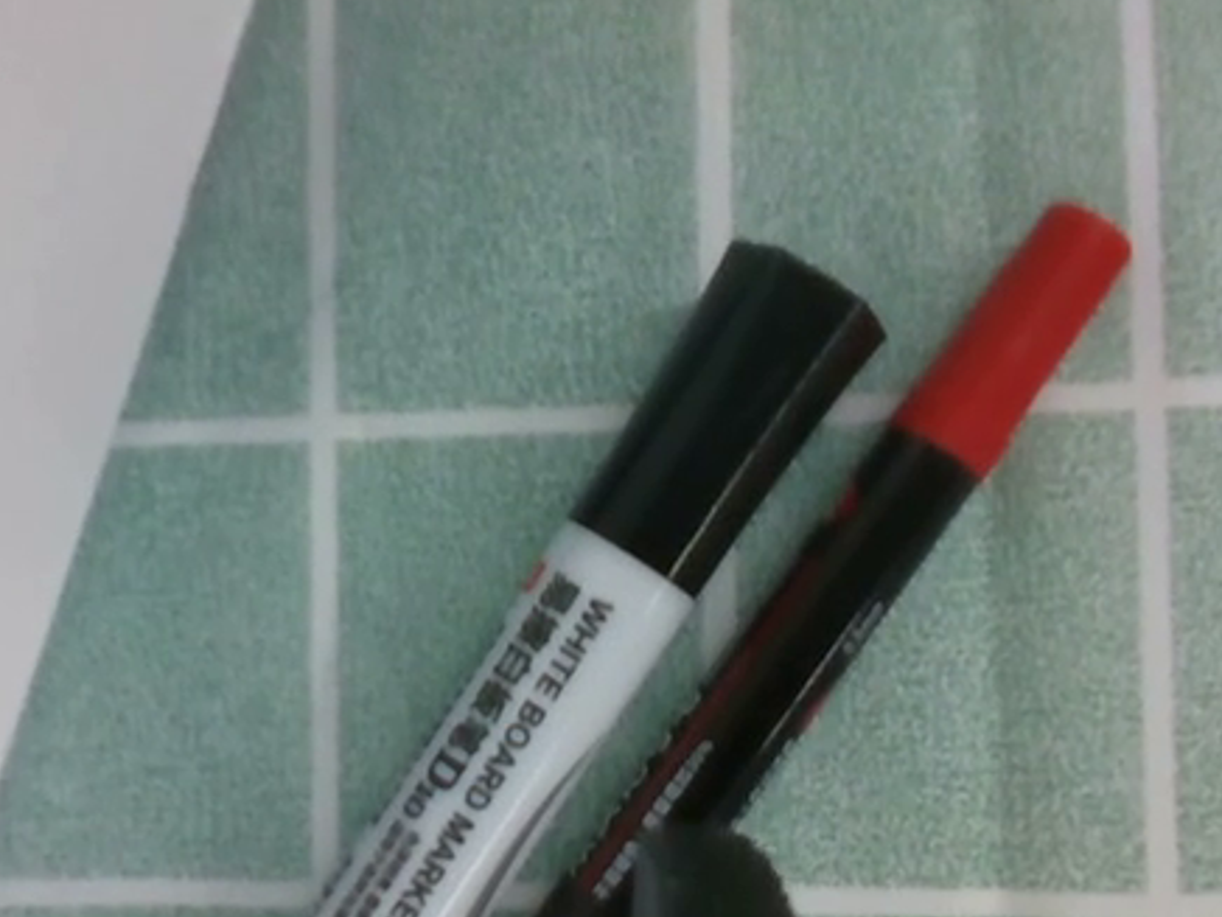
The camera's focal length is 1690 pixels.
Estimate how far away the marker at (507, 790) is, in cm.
16.5
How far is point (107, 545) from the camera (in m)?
0.18
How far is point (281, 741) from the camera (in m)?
0.18
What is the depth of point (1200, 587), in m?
0.16
